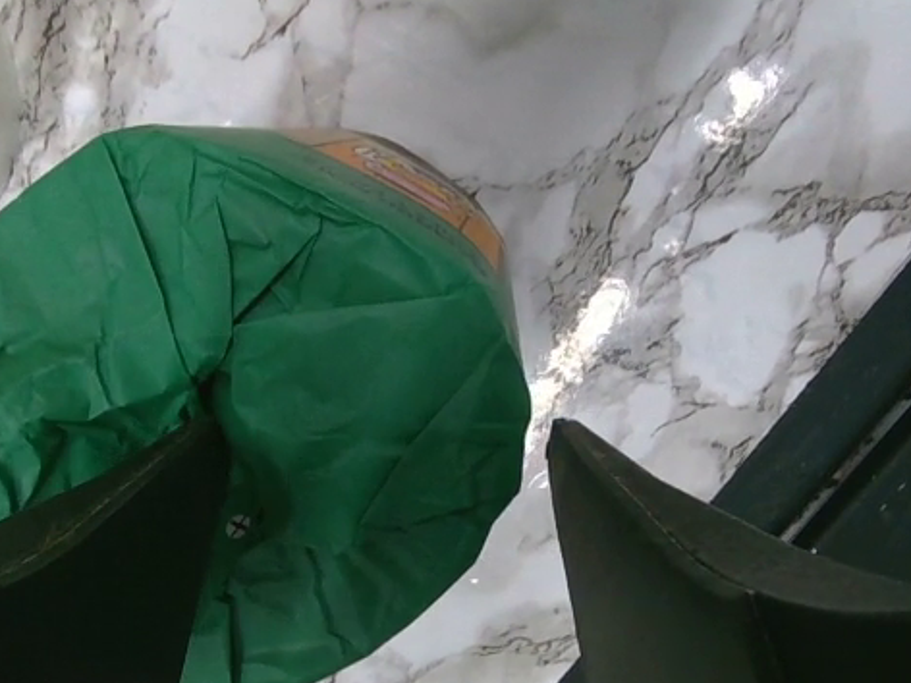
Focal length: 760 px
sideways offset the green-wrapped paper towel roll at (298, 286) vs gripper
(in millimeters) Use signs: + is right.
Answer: -13
